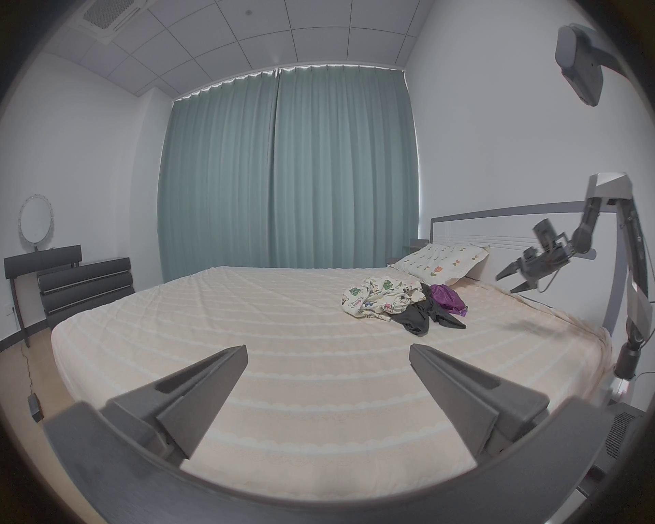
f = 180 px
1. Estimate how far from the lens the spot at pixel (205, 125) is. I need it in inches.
Approximately 64.4 inches.
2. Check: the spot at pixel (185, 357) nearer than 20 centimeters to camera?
No.
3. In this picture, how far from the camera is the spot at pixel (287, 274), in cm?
Approximately 128.7 centimeters.
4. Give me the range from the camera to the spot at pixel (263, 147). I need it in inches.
Approximately 66.4 inches.
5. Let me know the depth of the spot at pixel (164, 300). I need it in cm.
Approximately 63.9 centimeters.
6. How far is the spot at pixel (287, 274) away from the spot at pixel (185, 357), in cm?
Approximately 97.1 centimeters.
